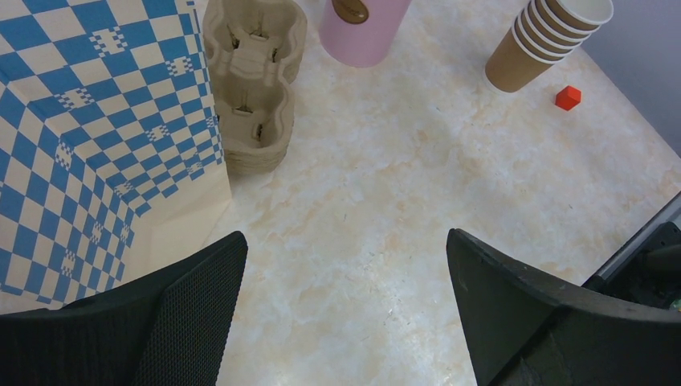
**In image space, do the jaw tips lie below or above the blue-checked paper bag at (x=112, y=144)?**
Below.

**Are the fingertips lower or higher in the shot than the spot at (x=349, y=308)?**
Higher.

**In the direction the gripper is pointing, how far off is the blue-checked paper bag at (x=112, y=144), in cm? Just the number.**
6.1

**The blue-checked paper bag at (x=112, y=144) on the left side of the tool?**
Yep.

